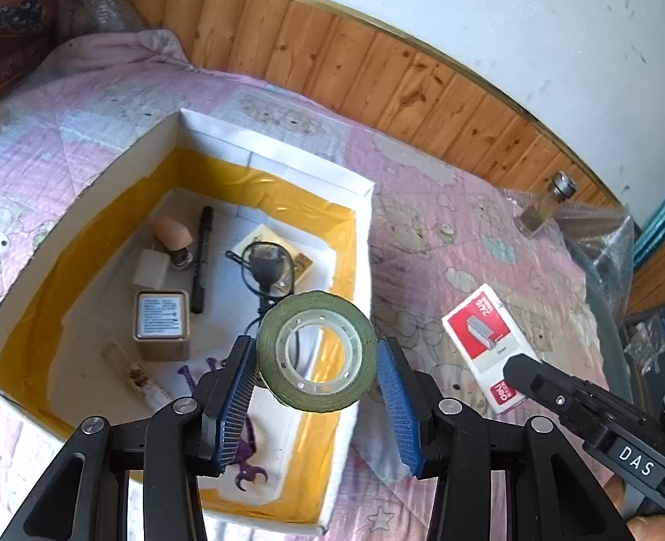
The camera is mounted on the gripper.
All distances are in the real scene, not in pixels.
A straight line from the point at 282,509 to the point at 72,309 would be twenty-three centimetres long.
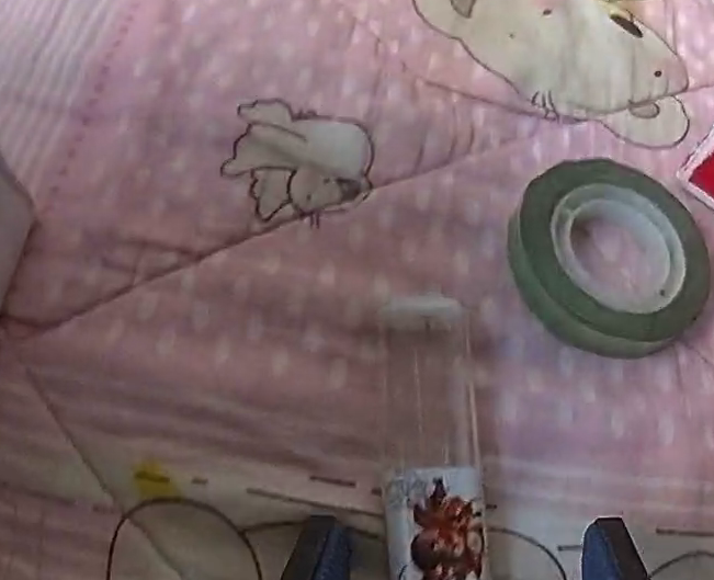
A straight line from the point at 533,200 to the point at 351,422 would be six centimetres long.
